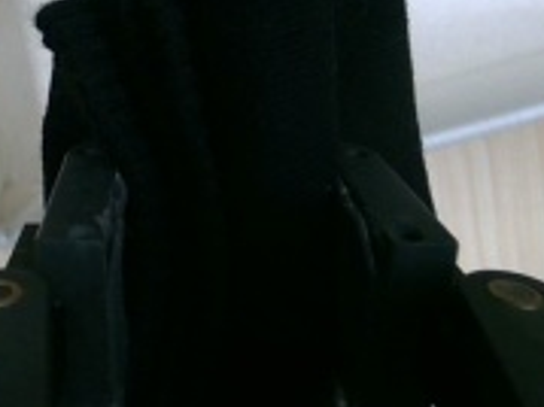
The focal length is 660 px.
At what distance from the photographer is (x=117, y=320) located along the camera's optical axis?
8.2cm

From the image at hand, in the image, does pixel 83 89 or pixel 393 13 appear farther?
pixel 393 13

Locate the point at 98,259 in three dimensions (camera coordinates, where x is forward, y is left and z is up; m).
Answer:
(0.073, 0.020, -0.006)

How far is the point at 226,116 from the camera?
87 mm

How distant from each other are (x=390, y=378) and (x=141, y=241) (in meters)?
0.036

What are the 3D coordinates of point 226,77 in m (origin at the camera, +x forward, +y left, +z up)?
(0.086, 0.006, 0.017)

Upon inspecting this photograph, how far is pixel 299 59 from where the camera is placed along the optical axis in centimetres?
8.7

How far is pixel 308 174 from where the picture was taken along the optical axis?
9.1cm

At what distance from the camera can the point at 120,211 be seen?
3.34 inches

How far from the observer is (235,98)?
8.6 centimetres

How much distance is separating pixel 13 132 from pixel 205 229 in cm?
18.4

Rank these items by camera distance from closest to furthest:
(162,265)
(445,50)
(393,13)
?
(162,265) → (393,13) → (445,50)

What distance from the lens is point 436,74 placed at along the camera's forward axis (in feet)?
1.023

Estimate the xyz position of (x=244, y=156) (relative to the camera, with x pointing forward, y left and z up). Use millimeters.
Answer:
(88, 4, 6)

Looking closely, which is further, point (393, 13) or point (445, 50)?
point (445, 50)

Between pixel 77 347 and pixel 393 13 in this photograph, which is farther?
pixel 393 13

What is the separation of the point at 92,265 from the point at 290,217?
0.095 feet

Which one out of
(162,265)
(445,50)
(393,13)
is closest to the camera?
(162,265)

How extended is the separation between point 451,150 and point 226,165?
256mm

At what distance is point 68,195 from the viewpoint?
8.2cm

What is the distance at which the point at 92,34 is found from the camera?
8.6cm
